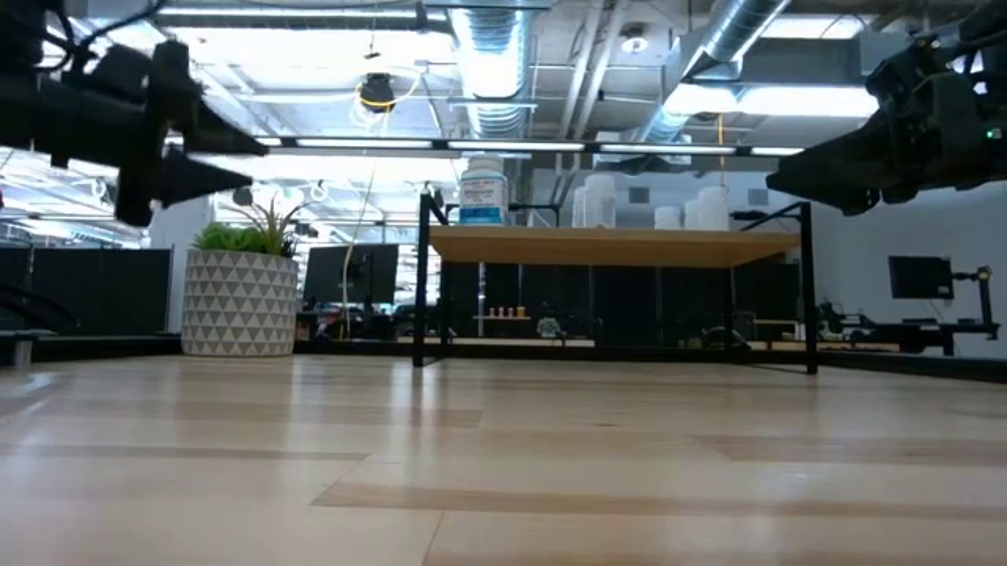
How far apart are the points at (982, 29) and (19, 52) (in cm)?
71.8
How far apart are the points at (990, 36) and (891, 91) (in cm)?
6.9
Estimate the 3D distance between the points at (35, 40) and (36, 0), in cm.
2.8
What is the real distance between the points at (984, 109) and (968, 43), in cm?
4.8
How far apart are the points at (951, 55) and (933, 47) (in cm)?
1.2
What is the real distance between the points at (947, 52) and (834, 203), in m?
0.128
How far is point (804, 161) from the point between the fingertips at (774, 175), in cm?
3.5
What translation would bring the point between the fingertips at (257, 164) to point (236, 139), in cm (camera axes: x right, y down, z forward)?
0.2, -1.3, -4.0
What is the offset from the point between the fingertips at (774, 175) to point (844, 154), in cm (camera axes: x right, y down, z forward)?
2.7, -0.5, -4.7
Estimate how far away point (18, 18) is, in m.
0.360
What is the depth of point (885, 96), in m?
0.421
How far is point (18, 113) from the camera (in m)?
0.357
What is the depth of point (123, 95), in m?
0.408
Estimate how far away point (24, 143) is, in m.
0.370
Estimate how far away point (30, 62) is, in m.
0.389
